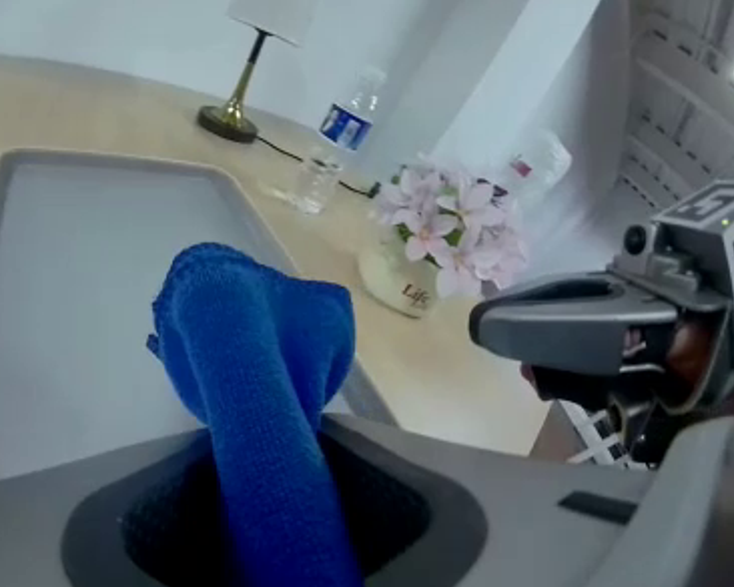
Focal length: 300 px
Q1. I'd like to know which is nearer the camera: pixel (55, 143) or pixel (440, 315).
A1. I'd say pixel (55, 143).

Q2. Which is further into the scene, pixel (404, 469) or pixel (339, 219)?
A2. Pixel (339, 219).

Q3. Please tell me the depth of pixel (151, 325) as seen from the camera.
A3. I'd estimate 16.7cm.

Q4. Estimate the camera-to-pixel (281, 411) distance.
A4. Somewhere near 7.5cm.

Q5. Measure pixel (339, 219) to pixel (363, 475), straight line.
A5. Estimated: 46.6cm.

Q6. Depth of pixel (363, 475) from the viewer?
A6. It's roughly 7.9cm from the lens.

